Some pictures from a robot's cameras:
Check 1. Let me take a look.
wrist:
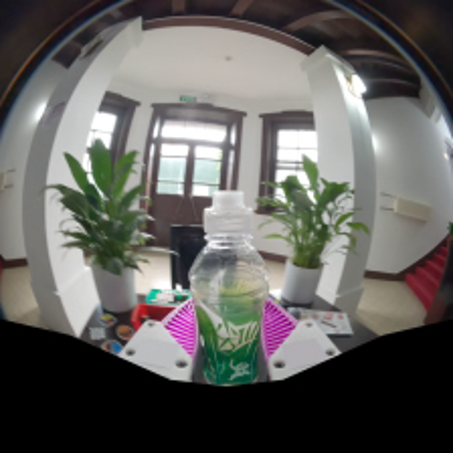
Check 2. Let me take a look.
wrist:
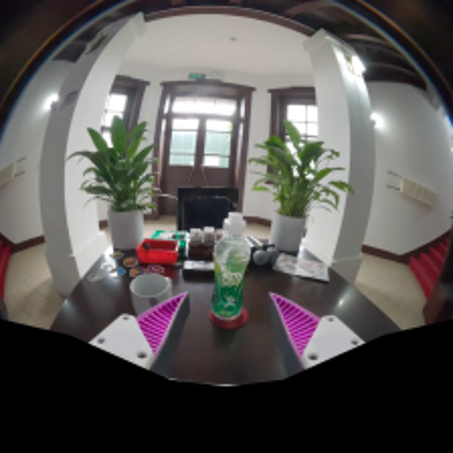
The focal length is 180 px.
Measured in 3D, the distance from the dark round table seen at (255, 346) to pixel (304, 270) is 35 centimetres.
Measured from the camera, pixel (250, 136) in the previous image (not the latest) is 358 centimetres away.
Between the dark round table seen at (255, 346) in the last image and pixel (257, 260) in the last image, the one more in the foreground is the dark round table seen at (255, 346) in the last image.
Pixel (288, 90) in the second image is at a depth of 284 centimetres.
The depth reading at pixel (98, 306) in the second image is 28 centimetres.
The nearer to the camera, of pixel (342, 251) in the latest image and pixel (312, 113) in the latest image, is pixel (342, 251) in the latest image.
